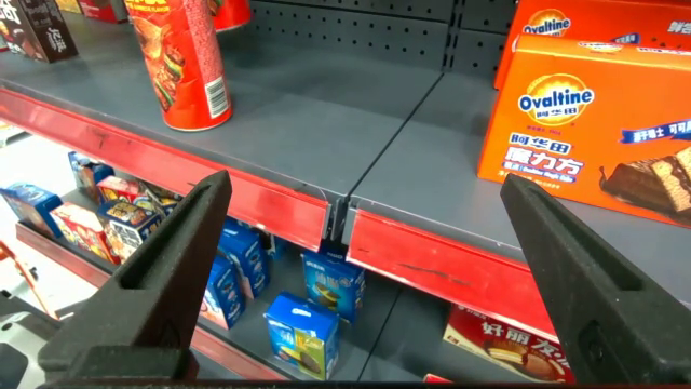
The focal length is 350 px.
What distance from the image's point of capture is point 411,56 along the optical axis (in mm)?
508

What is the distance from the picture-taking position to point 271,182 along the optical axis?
0.298m

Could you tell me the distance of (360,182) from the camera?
11.35 inches

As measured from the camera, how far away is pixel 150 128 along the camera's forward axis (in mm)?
350

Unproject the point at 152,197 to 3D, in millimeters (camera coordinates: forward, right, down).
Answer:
(686, -373, 7)

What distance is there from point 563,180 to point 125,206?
0.702 metres

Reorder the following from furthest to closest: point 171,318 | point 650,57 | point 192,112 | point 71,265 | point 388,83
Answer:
point 71,265, point 388,83, point 192,112, point 650,57, point 171,318

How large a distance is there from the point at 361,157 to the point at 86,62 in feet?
1.458

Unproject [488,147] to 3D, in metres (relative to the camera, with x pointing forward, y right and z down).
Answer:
(0.269, 0.110, -0.035)

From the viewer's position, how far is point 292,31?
1.849 feet

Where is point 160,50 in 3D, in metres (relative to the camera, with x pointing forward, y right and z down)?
(0.311, -0.163, -0.127)

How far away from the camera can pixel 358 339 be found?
2.036ft

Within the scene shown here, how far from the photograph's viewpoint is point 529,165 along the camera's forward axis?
263 millimetres

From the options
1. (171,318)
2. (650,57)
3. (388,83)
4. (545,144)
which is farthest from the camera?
(388,83)

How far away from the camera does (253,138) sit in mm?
338

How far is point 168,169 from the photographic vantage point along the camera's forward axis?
0.336m

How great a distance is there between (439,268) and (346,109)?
215 millimetres

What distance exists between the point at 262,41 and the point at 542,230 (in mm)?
581

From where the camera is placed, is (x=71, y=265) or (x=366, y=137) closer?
(x=366, y=137)

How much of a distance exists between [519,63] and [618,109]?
67mm

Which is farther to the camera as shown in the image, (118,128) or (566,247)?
(118,128)

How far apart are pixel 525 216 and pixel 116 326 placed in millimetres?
110

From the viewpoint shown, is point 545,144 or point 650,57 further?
point 545,144
